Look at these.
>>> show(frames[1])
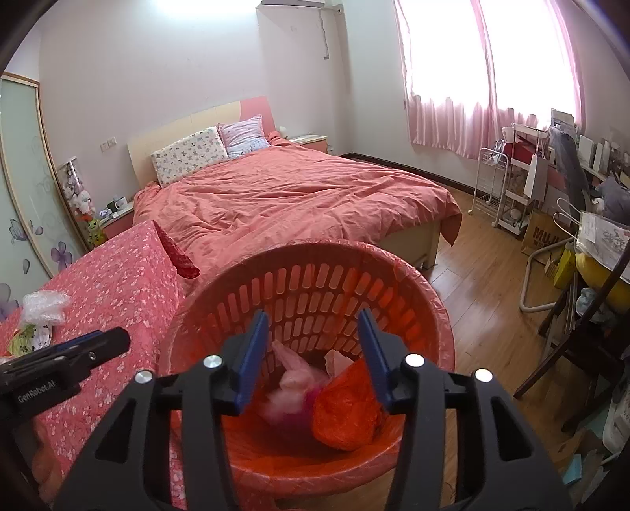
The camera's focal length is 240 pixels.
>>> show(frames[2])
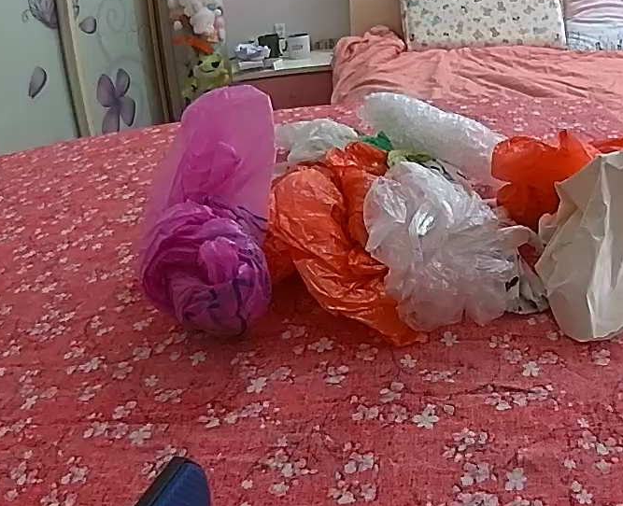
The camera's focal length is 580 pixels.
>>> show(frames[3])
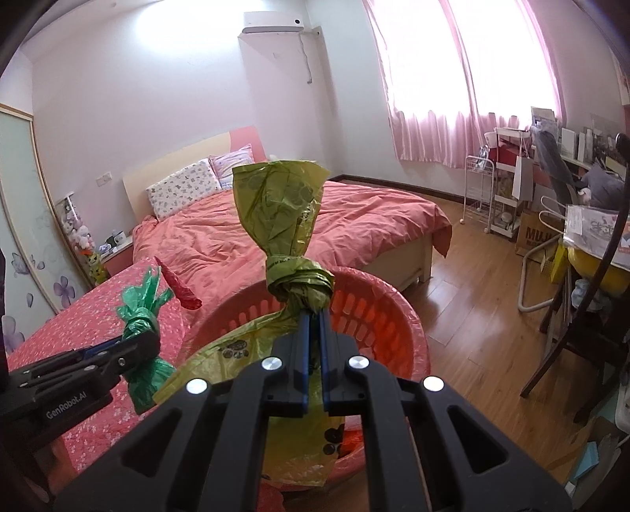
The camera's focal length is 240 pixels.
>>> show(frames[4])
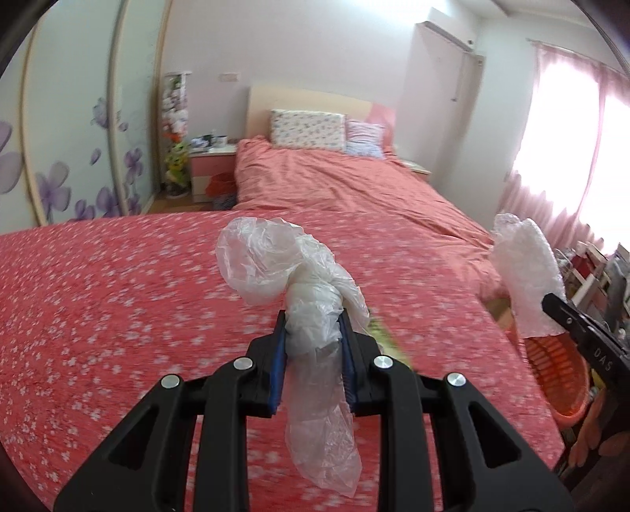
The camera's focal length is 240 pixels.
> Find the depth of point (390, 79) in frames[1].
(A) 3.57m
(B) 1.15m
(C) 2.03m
(C)
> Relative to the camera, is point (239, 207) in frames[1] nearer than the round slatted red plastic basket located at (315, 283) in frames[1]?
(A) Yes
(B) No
(B)
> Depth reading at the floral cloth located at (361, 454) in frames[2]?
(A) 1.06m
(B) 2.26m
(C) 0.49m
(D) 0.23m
(D)
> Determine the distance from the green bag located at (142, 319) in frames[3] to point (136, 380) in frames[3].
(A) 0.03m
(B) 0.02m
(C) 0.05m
(C)
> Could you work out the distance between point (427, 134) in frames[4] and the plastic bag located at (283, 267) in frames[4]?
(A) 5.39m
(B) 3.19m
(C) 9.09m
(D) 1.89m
(B)
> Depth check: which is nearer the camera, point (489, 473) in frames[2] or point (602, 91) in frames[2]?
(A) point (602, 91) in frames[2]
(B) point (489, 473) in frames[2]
(B)
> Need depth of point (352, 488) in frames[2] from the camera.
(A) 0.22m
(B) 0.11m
(A)
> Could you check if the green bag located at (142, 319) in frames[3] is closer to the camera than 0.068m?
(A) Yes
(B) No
(B)
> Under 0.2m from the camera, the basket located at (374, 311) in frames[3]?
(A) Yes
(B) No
(B)
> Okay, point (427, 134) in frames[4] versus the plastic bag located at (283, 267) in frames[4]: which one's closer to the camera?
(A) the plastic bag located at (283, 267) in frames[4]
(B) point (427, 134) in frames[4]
(A)
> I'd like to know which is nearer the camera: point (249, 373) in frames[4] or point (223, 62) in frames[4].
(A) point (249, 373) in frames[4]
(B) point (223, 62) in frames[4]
(A)
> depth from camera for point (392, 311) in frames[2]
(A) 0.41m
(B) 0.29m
(B)
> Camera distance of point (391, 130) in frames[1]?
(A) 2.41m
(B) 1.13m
(A)
